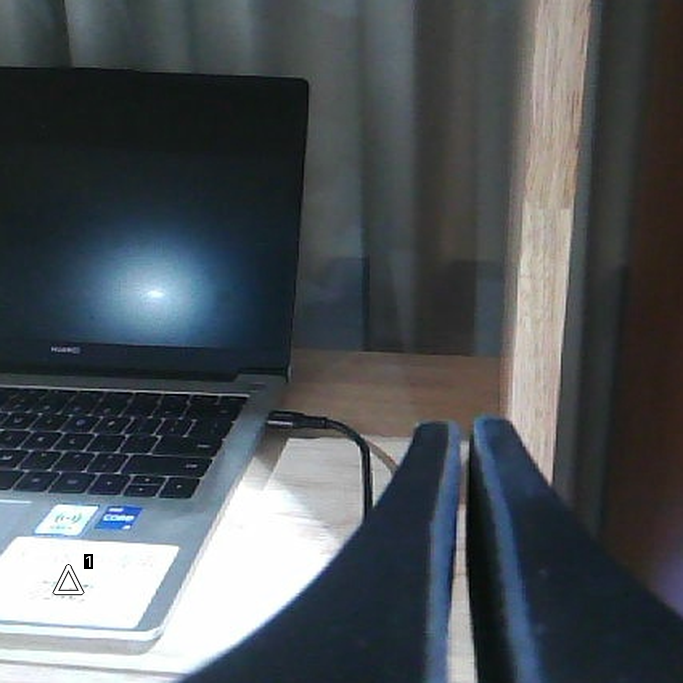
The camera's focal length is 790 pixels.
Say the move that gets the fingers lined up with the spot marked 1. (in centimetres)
left 17.4 cm and down 18.4 cm
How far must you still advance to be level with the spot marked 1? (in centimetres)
18.8 cm
